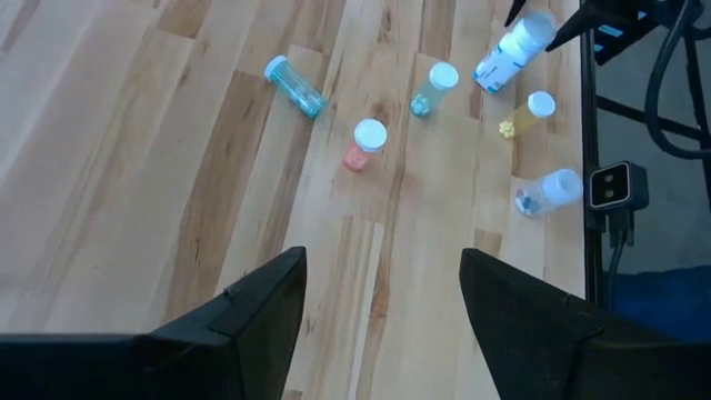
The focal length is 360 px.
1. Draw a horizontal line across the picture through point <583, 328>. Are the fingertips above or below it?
In the picture, the fingertips are above point <583, 328>.
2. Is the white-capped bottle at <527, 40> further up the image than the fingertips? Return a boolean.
True.
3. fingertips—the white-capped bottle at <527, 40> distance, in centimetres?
The fingertips are 34.4 cm from the white-capped bottle at <527, 40>.
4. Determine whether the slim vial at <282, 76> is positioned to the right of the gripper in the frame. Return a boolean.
False
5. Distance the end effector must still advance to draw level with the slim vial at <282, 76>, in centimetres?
Roughly 26.9 cm ahead of the tips.
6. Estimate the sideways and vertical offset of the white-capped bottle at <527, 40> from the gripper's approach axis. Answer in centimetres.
The sideways and vertical offset from the gripper's axis to the white-capped bottle at <527, 40> is 15.7 cm to the right and 8.6 cm up.
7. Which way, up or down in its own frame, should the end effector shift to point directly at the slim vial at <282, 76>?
In the end effector's frame, pointing straight at the slim vial at <282, 76> requires the gripper to move up.
